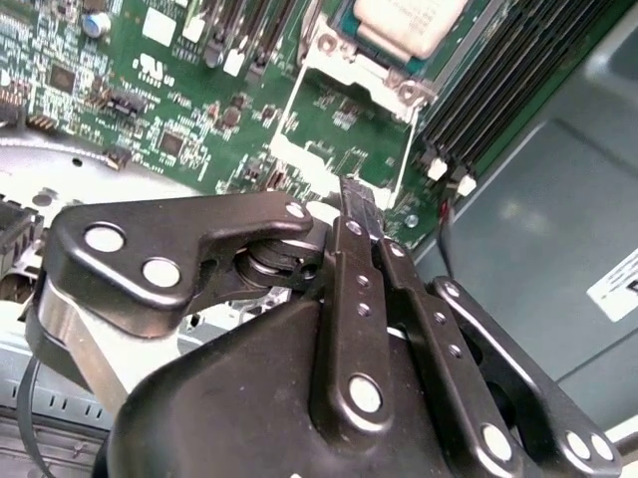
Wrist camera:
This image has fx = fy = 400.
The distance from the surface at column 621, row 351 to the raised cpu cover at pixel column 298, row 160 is 0.133 m.
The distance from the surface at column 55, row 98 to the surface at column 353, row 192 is 0.166 m.
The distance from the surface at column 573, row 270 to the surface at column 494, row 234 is 0.052 m.
